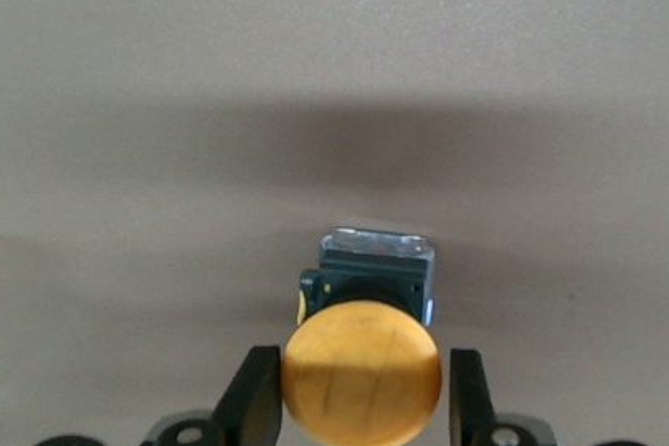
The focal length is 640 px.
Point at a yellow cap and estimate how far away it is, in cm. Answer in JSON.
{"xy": [360, 365], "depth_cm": 14.8}
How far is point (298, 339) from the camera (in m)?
0.151
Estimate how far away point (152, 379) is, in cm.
23.5
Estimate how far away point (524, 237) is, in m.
0.223
